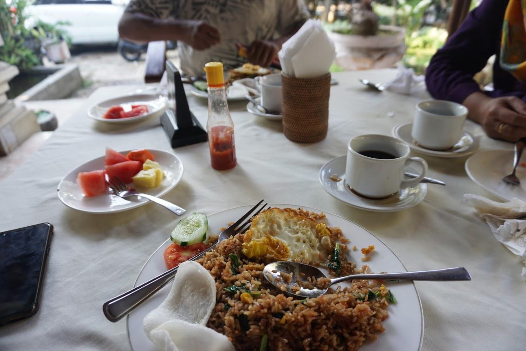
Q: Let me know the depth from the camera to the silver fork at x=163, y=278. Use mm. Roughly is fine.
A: 353 mm
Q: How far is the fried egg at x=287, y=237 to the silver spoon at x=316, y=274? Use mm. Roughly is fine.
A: 52 mm
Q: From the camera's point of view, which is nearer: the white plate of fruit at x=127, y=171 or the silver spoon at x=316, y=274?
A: The silver spoon
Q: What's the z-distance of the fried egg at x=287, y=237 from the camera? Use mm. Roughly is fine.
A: 400 mm
